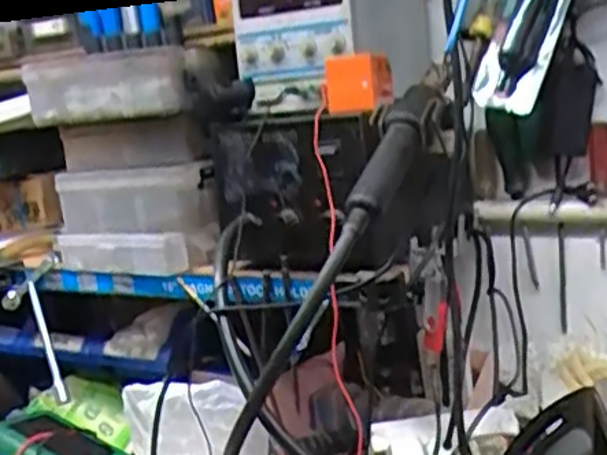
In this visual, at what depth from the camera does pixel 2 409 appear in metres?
0.944

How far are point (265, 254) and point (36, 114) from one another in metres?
0.259

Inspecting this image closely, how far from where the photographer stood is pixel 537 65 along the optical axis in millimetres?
730

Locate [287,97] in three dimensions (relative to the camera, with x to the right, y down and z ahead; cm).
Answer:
(-1.5, -11.7, 73.1)

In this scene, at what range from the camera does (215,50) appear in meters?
0.845

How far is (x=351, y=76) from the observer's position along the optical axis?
0.655 metres

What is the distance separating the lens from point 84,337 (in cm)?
99.4

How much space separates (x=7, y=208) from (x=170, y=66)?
15.13 inches

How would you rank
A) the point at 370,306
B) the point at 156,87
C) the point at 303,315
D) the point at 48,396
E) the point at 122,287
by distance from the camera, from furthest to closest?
1. the point at 48,396
2. the point at 122,287
3. the point at 156,87
4. the point at 370,306
5. the point at 303,315

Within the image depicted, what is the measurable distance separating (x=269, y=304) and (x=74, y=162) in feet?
0.821

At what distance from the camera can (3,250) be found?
36.81 inches

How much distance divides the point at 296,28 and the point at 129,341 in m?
0.414

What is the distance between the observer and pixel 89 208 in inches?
31.90

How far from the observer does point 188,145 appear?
0.810m

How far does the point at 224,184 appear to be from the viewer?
29.31 inches

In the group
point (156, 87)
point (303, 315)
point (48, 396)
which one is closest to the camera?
point (303, 315)

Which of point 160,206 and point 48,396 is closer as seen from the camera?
point 160,206

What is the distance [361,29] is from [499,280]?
0.311m

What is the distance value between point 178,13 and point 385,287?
1.165 feet

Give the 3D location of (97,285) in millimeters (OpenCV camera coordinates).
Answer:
(-210, 60, 832)

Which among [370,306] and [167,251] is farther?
[167,251]

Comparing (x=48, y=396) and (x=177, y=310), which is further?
(x=48, y=396)

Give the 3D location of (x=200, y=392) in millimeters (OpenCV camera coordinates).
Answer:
(-87, 140, 687)
